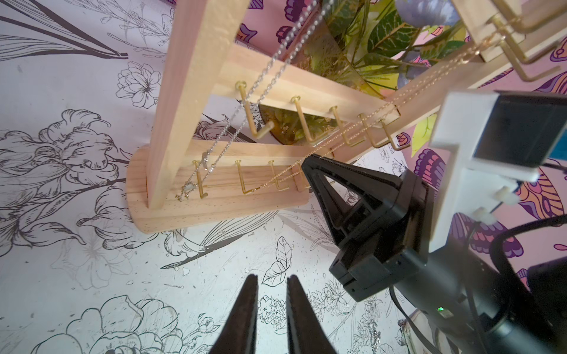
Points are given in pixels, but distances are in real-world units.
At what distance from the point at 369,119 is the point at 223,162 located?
0.143 m

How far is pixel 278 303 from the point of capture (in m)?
0.254

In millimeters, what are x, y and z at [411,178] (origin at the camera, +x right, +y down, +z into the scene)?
(122, 4, 176)

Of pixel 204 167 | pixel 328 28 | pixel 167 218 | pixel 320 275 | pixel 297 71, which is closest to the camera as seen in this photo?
pixel 297 71

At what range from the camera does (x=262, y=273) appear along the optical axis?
0.256 meters

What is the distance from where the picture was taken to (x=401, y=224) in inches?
5.75

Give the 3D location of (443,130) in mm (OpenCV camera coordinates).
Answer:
(97, -23, 113)

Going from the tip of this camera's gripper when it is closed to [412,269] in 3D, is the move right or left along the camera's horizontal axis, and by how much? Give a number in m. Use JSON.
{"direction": "right", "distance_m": 0.082}

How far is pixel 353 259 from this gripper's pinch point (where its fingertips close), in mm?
85

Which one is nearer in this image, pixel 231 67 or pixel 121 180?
pixel 231 67

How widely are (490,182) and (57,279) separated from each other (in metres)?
0.310

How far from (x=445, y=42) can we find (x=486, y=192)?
14.7cm

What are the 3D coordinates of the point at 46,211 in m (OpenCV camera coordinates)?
(-0.194, 0.030, 0.168)

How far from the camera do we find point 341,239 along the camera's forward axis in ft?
0.574

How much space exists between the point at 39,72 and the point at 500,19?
376mm

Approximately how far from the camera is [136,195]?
19.8 centimetres

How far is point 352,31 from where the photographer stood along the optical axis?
240mm

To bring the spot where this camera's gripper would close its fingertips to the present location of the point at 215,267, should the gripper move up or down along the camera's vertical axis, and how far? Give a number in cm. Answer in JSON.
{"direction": "down", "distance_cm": 5.0}

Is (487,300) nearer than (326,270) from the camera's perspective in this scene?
Yes

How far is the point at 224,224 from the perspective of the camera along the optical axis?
0.250 meters

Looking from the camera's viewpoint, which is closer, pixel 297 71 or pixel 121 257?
pixel 297 71

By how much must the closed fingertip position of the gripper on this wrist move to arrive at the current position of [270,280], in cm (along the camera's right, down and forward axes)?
(-0.4, 8.1, 16.4)

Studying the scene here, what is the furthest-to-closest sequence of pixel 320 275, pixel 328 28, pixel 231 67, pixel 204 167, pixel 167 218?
pixel 320 275 > pixel 328 28 > pixel 167 218 > pixel 204 167 > pixel 231 67

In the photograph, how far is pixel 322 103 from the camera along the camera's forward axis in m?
0.142

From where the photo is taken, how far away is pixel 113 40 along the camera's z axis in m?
0.252

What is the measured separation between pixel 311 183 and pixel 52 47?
306 mm

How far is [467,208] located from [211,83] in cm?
16.8
